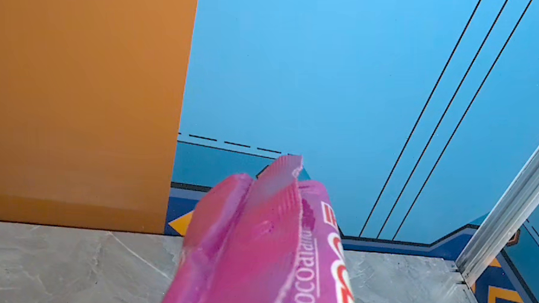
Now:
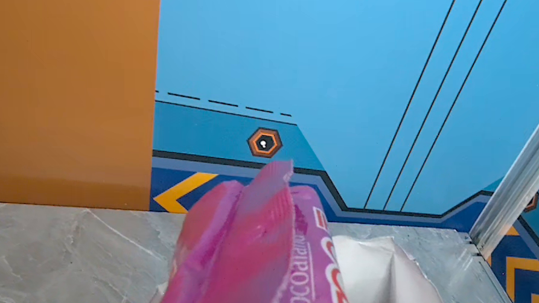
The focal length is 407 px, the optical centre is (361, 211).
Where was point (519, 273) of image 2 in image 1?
[499, 302]
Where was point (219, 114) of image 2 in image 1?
[233, 153]
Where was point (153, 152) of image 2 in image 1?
[172, 183]
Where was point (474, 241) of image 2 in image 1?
[459, 269]
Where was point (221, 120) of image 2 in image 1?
[234, 158]
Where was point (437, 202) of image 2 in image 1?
[427, 232]
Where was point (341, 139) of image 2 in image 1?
[341, 176]
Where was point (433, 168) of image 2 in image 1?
[424, 203]
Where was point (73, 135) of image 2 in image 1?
[103, 168]
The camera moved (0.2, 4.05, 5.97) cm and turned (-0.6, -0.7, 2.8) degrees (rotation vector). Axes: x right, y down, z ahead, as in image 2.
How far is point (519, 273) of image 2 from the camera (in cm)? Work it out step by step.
Same point in image 1: (499, 302)
Lens distortion: small, but non-square pixels can throw off triangulation
Depth by eye ≈ 74.7 cm
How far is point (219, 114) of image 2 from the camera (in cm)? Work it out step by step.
Same point in image 1: (233, 153)
Lens distortion: small, but non-square pixels can throw off triangulation
Depth by eye ≈ 50.8 cm
